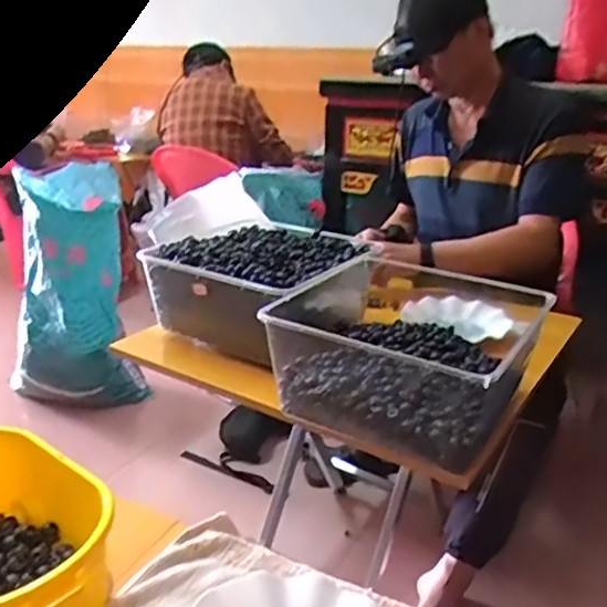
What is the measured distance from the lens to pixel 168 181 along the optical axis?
84.36 inches

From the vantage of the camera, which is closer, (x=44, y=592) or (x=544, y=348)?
(x=44, y=592)

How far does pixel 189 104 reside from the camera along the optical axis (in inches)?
82.71

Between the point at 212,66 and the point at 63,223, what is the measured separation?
0.859 metres

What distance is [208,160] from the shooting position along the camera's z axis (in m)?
1.958

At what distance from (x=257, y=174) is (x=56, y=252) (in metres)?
0.621

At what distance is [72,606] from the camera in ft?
1.421

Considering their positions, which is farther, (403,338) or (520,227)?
(520,227)

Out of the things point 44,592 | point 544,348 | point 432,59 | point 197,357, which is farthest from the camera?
point 432,59

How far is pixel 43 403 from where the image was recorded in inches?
72.29

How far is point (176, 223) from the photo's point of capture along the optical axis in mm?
1663

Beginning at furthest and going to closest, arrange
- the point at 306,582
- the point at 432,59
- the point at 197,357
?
the point at 432,59, the point at 197,357, the point at 306,582

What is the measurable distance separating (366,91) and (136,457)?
121.0 cm

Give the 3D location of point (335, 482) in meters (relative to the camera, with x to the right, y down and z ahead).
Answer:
(0.073, 0.411, 1.451)

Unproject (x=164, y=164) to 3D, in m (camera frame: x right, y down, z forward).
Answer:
(-0.463, -0.463, 2.116)

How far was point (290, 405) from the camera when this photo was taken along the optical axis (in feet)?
2.687

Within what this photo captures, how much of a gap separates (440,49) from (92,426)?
1.343 m

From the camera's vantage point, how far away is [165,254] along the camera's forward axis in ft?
3.320

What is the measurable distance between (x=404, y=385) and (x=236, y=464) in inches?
35.14

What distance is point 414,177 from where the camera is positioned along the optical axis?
4.782 feet

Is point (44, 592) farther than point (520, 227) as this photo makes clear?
No

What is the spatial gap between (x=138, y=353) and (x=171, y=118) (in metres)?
1.352

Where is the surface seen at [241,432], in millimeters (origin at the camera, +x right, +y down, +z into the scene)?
(-155, 324, 1586)
